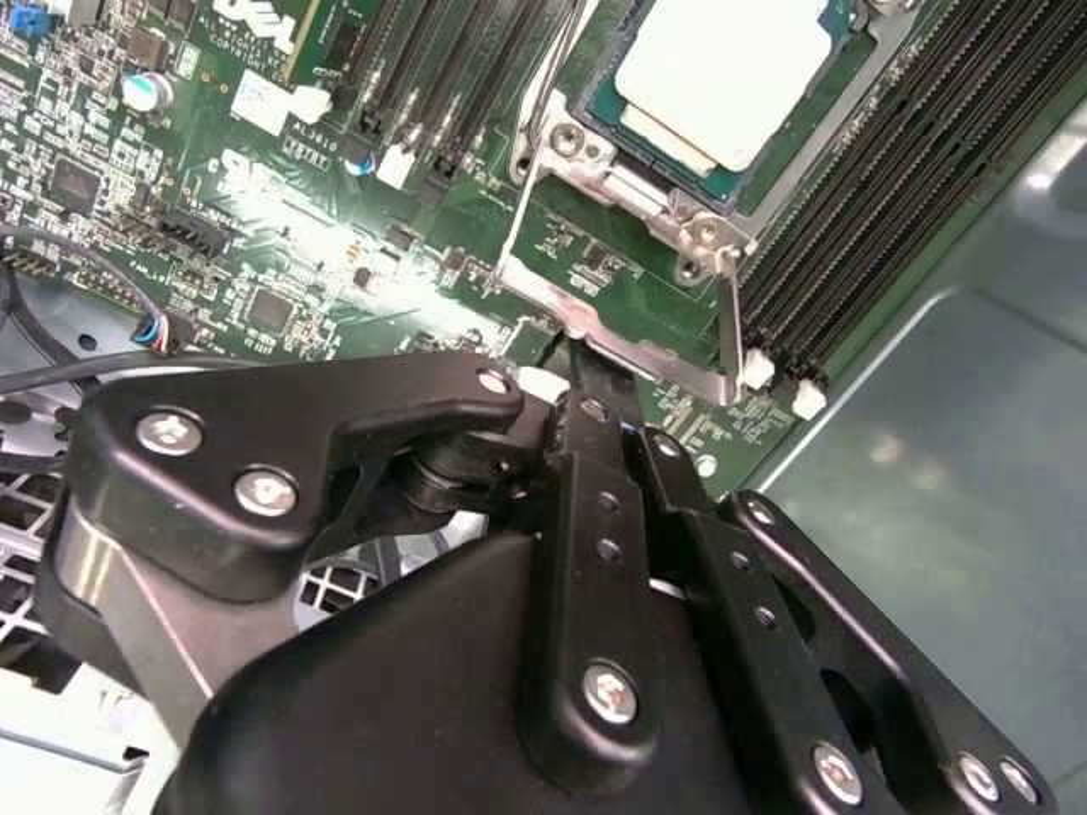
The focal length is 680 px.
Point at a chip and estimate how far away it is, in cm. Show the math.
Location: (73, 187)
Opposite edges: (51, 180), (96, 193)
Apparent size = √((96 - 51)² + (193 - 180)²) = 47 px
True size ≈ 1.2 cm
Distance = focal length · true size / apparent size = 680 · 1.2 / 47 = 17.4 cm
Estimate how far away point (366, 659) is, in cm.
6.1
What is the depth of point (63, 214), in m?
0.183
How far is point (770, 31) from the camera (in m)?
0.162
